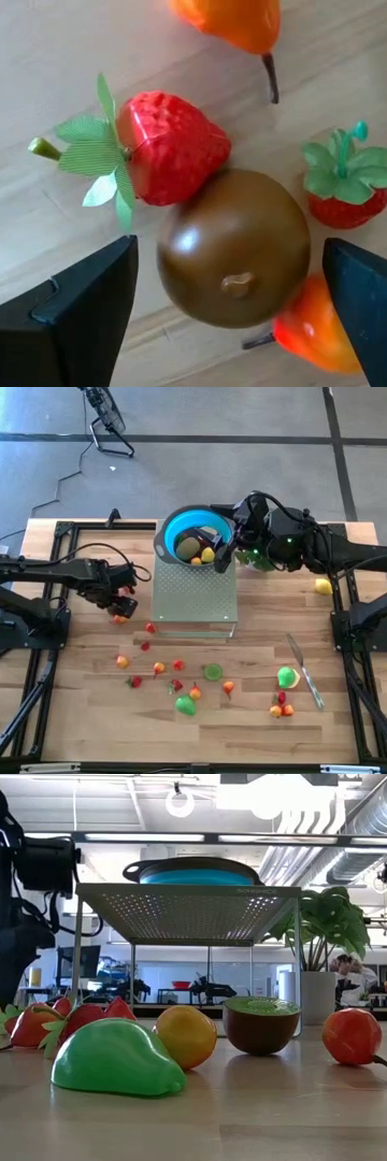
[INFO] TCP-closest the round brown fruit at pixel (234,248) or the smaller strawberry at pixel (346,188): the round brown fruit
